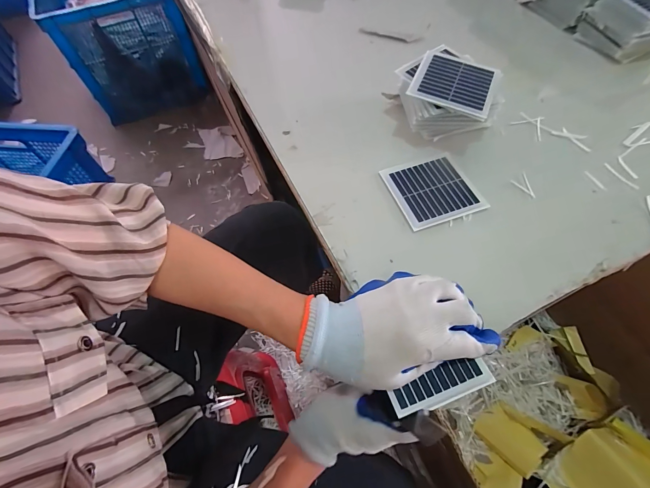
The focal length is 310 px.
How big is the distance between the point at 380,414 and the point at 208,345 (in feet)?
0.805

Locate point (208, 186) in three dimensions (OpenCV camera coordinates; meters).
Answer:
(-0.535, -0.265, 1.412)

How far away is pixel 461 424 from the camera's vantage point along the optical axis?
2.177 feet

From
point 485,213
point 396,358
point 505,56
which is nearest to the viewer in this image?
point 396,358

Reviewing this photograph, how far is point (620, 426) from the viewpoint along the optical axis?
25.20 inches

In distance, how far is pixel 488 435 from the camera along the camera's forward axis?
65.6cm

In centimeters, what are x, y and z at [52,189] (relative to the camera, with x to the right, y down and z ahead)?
(-20.3, -4.0, 23.0)

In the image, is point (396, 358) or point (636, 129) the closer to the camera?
point (396, 358)

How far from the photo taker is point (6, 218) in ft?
0.595

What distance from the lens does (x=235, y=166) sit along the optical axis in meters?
1.457

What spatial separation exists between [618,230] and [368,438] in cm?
34.9

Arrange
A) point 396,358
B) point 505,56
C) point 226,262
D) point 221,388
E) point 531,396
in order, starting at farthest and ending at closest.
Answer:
point 531,396, point 505,56, point 221,388, point 226,262, point 396,358

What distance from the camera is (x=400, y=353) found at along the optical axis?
0.753 ft

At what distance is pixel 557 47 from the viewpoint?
0.556 metres

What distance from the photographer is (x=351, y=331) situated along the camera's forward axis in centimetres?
24.4

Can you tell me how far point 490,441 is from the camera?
64.7 cm

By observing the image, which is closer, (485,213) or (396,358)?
(396,358)

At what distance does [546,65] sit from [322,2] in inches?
19.62

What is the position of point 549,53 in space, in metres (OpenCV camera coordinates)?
(0.415, -0.351, 0.568)

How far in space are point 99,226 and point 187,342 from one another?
0.211 metres

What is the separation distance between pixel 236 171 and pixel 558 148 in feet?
4.219

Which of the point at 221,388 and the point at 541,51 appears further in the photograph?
the point at 541,51
